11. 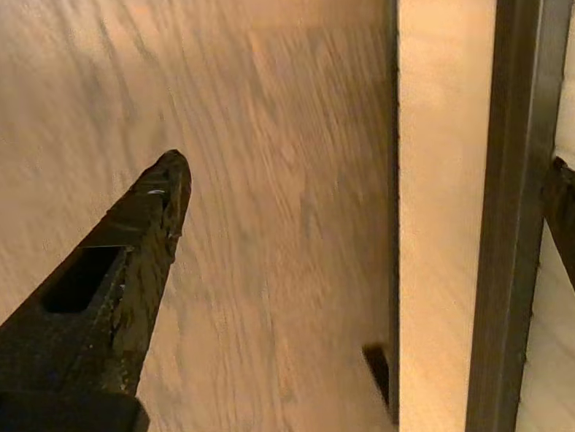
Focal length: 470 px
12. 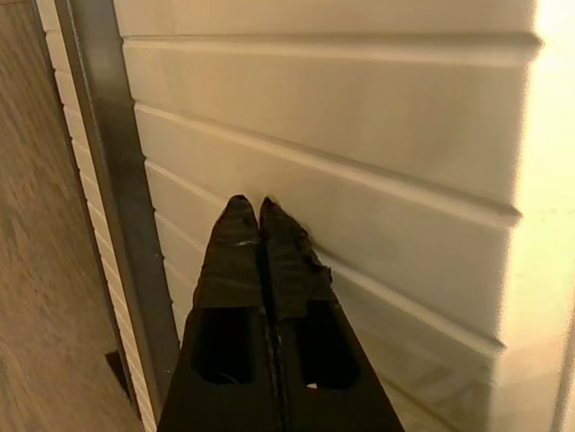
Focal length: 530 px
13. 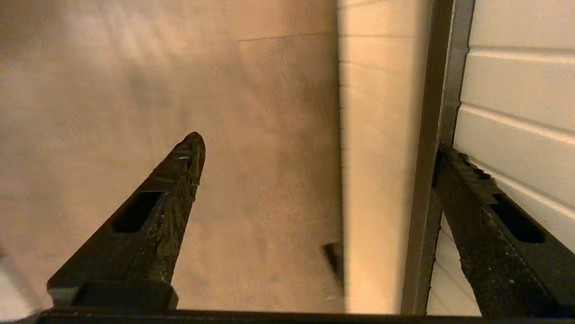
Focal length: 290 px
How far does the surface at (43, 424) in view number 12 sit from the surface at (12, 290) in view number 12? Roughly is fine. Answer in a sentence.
The distance of the surface at (12, 290) in view number 12 from the surface at (43, 424) in view number 12 is about 15 centimeters.
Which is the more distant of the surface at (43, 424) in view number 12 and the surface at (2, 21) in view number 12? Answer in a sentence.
Between the surface at (43, 424) in view number 12 and the surface at (2, 21) in view number 12, the greater distance from the camera belongs to the surface at (43, 424) in view number 12.
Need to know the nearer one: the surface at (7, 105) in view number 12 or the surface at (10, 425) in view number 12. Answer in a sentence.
Measured from the camera, the closer of the surface at (7, 105) in view number 12 and the surface at (10, 425) in view number 12 is the surface at (7, 105) in view number 12.
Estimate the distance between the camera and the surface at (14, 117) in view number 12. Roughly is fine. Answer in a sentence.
The camera sees the surface at (14, 117) in view number 12 at a depth of 40 centimeters.
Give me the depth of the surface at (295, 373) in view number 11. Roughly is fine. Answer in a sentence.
The depth at the surface at (295, 373) in view number 11 is 51 centimeters.
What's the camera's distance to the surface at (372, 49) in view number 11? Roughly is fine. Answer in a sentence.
The surface at (372, 49) in view number 11 appears at a camera distance of 39 centimeters.
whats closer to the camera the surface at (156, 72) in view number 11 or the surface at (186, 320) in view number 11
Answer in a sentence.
Of the two, the surface at (156, 72) in view number 11 and the surface at (186, 320) in view number 11, the one nearest the camera is the surface at (156, 72) in view number 11.
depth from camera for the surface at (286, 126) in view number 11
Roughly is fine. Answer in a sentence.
The camera is separated from the surface at (286, 126) in view number 11 by 40 centimeters.
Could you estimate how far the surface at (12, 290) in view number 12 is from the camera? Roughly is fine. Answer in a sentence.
As far as I can tell, the surface at (12, 290) in view number 12 is 44 centimeters from the camera.
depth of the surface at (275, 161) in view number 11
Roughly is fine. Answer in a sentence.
The surface at (275, 161) in view number 11 appears at a camera distance of 41 centimeters.
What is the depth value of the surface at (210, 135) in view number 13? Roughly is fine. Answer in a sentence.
Relative to the camera, the surface at (210, 135) in view number 13 sits at a depth of 37 centimeters.
